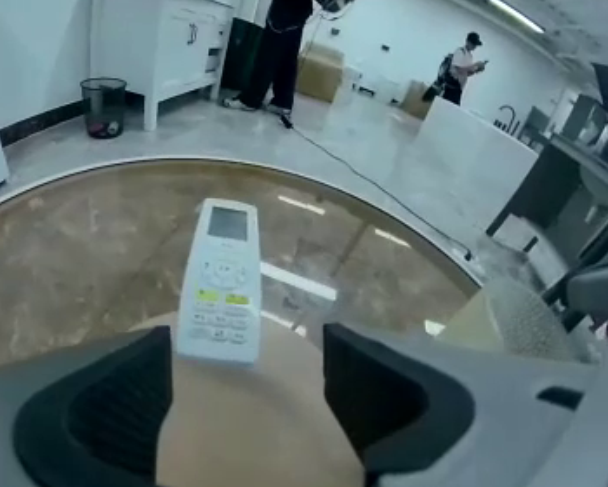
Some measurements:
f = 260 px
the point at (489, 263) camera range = 137.0 cm
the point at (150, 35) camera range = 86.2 cm
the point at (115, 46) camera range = 87.7 cm
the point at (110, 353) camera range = 5.9 cm
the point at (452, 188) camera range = 208.1 cm
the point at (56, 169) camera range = 74.7 cm
